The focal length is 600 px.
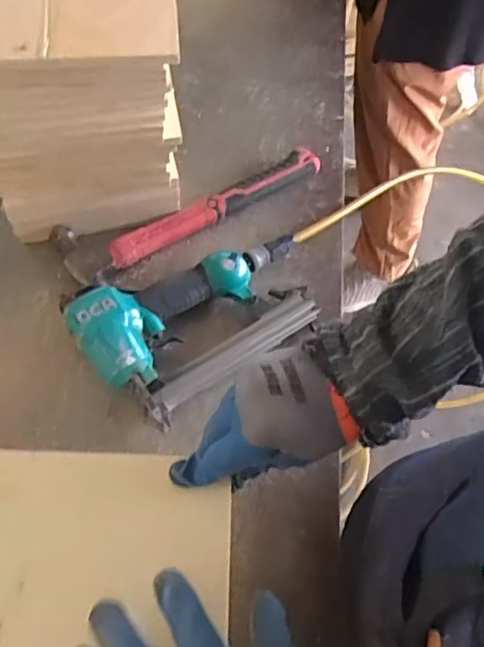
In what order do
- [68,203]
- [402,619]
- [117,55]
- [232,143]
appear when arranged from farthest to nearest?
[232,143]
[68,203]
[117,55]
[402,619]

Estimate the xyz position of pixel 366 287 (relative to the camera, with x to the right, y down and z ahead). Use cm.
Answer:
(32.1, -9.1, 153.6)

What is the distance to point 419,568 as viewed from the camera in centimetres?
42.3

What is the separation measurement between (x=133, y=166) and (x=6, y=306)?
0.212 metres

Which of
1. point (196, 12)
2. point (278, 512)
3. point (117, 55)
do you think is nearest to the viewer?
point (117, 55)

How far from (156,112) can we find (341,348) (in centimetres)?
29.4

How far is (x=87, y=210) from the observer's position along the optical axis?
0.654 meters

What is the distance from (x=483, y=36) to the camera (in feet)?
4.550

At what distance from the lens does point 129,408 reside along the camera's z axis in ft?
1.983

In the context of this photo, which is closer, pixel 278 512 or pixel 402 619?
pixel 402 619

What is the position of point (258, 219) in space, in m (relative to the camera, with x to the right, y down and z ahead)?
(0.020, -0.126, 0.726)

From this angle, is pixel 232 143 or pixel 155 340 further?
pixel 232 143

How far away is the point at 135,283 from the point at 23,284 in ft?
0.423

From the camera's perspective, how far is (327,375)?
41.4cm

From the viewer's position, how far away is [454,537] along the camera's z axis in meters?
0.407

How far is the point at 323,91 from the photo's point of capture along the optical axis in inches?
32.72

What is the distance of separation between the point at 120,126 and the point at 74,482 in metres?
0.327

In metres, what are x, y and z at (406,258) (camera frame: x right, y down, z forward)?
(0.393, -0.156, 1.429)

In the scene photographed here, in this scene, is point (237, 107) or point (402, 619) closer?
point (402, 619)

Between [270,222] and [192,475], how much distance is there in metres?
0.378

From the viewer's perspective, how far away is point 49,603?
0.410 meters

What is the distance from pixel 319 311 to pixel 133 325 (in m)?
0.202

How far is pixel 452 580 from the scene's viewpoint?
0.365 metres
